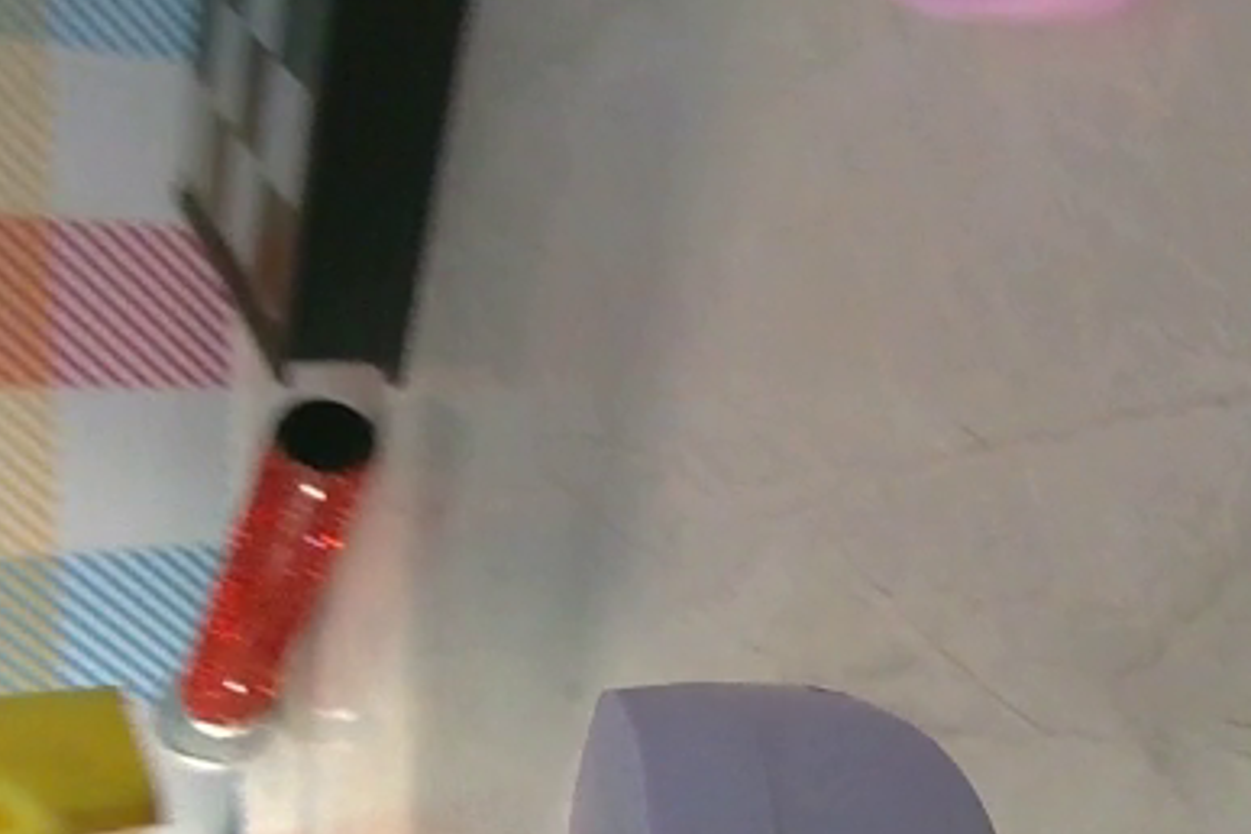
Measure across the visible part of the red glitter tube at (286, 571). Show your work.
Physical size ≈ 3.8 cm
Opposite edges: (232, 550), (322, 585)
Size in pixels = √((322 - 232)² + (585 - 550)²) = 97 px
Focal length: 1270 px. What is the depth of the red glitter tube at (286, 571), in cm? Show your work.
Depth = focal length × physical size / size in pixels = 1270 × 3.8 / 97 = 49.8 cm
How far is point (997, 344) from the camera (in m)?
0.224
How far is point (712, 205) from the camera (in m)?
0.294
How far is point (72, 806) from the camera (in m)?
0.168
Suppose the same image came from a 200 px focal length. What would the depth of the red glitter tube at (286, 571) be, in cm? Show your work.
Depth = focal length × physical size / size in pixels = 200 × 3.8 / 97 = 7.8 cm
